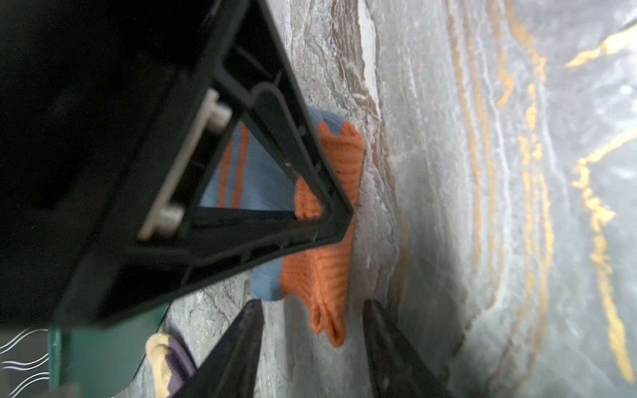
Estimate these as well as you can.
Prompt: What's the camera depth reading for the spot at (317, 337) (cm)? Leave out the unit.
Response: 11.7

Prompt: Check: the orange cuff nearer than 6 cm to camera? Return a boolean. Answer none if you can't see it.
Response: false

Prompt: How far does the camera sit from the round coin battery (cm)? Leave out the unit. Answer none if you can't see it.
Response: none

